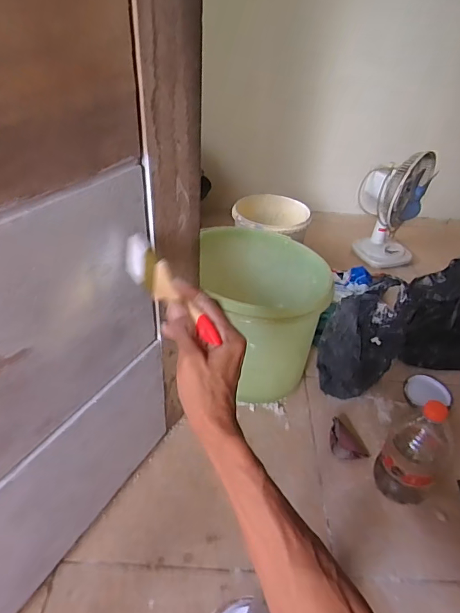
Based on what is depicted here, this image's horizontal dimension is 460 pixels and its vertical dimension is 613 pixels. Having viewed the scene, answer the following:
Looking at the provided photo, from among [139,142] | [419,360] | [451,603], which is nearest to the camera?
[139,142]

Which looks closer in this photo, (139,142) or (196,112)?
(139,142)

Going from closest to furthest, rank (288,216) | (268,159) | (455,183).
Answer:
(288,216) → (268,159) → (455,183)

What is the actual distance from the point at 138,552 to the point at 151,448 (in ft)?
0.533

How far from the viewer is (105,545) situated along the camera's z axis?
2.099 ft

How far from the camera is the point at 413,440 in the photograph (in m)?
0.659

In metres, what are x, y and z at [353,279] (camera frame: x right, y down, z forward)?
(0.346, -0.077, 1.205)

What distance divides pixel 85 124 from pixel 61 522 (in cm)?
49.6

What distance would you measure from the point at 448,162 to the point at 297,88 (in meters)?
0.750

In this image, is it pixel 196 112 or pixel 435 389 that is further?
pixel 435 389

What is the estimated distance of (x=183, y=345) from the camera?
1.285 ft

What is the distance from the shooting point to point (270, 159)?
1560 millimetres

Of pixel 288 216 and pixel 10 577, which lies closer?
pixel 10 577

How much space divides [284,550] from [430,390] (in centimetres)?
67.9

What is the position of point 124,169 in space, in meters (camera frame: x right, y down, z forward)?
(-0.113, -0.147, 0.459)

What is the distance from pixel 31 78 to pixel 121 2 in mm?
120

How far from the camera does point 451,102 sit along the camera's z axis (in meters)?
1.638

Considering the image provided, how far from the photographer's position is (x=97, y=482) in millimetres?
621

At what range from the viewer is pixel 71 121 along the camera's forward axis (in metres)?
0.382

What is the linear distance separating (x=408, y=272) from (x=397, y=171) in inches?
14.10

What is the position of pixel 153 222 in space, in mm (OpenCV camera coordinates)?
(-95, -104, 531)

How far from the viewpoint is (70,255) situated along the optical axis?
1.426ft

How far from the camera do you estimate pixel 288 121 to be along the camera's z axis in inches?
59.15
